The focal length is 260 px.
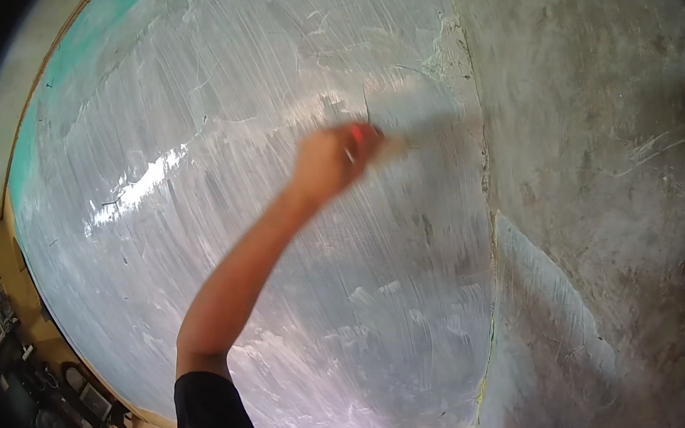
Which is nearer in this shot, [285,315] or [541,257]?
[541,257]

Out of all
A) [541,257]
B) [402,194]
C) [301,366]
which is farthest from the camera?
[301,366]

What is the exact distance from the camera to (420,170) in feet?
1.436

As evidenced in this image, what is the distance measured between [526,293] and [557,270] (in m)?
0.123

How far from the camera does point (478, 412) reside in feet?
2.354

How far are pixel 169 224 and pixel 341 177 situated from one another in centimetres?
46.9

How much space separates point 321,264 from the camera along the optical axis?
0.523 metres

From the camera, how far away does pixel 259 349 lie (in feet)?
2.095

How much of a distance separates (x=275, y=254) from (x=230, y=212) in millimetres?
255

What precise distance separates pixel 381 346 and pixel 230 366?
489mm

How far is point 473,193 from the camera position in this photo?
0.441 m

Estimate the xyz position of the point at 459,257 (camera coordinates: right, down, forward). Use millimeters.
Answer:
(235, 87, 487)

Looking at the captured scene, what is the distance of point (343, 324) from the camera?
1.896 ft

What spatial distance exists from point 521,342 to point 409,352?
0.979ft

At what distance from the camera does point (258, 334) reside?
0.614 m

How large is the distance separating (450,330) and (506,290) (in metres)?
0.186

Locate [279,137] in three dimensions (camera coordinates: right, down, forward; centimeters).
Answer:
(-11.1, -13.4, 43.5)

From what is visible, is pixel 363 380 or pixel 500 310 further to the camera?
pixel 363 380

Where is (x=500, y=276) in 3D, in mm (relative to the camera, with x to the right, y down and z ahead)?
(332, 130, 469)

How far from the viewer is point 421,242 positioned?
0.484 meters

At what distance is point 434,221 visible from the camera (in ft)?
1.542

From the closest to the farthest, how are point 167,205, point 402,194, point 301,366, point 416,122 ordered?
point 416,122
point 402,194
point 167,205
point 301,366

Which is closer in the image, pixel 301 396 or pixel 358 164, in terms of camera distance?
pixel 358 164
